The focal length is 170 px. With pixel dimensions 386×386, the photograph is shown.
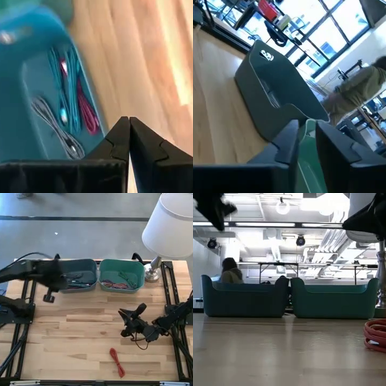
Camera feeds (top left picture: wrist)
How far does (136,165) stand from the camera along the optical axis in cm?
8.1

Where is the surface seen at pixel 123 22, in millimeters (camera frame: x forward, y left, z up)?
(333, -52, 144)

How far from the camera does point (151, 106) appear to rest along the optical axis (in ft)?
1.034

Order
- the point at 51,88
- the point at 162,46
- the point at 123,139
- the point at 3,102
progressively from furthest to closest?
1. the point at 51,88
2. the point at 3,102
3. the point at 162,46
4. the point at 123,139

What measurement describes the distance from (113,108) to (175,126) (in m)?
0.121

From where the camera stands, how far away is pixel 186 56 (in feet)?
0.975

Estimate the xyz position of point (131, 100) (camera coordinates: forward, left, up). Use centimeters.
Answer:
(32.7, -6.6, -0.8)

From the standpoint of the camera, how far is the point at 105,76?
13.46 inches

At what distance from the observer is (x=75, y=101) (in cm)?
34.7

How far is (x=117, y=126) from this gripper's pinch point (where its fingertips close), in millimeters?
23

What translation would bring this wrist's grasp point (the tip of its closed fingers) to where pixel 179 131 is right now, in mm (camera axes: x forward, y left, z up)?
(192, -129, -44)

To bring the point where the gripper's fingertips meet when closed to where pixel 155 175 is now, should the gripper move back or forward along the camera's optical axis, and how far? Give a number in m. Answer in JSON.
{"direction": "back", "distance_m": 0.051}

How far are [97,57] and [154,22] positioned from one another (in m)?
0.125

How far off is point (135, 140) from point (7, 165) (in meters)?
0.058

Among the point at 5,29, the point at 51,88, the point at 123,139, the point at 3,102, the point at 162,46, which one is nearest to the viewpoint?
the point at 123,139

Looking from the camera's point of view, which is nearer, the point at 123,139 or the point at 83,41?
the point at 123,139

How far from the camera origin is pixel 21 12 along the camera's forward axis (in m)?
0.261

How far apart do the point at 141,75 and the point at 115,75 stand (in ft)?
0.166

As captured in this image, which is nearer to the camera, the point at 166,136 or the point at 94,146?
the point at 166,136

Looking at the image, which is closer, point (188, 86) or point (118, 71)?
point (188, 86)

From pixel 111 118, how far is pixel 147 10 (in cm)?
21.6

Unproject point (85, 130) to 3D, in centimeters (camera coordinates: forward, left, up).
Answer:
(34.4, 2.1, -6.7)

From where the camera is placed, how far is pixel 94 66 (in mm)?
349

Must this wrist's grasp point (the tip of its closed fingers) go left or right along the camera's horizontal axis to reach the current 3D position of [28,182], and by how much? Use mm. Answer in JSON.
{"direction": "left", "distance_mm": 35}

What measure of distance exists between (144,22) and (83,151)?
273 millimetres

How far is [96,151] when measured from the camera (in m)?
0.065

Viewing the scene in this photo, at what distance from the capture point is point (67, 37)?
0.346 m
